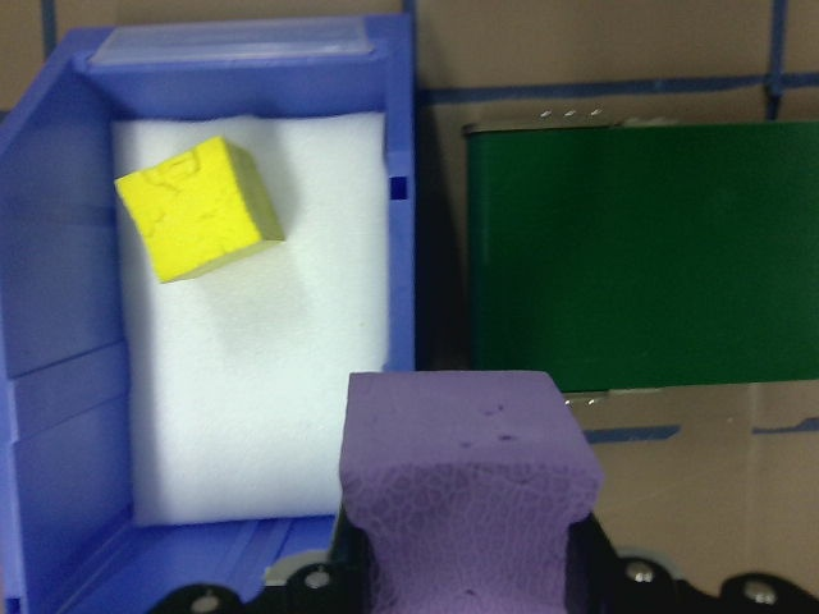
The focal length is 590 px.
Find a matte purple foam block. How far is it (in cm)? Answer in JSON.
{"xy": [470, 470], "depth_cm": 12.6}
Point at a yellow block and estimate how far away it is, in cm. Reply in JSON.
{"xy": [200, 207], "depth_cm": 30.8}
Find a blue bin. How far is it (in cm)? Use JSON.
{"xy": [78, 557], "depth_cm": 32.3}
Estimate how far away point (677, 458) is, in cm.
41.5
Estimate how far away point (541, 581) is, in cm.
13.3
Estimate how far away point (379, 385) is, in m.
0.164
